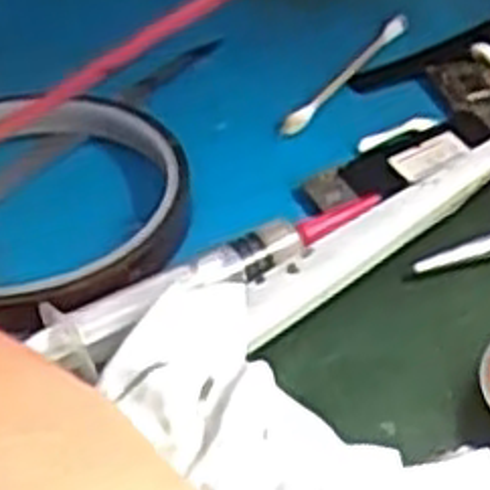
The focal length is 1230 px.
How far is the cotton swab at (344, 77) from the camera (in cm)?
37.4
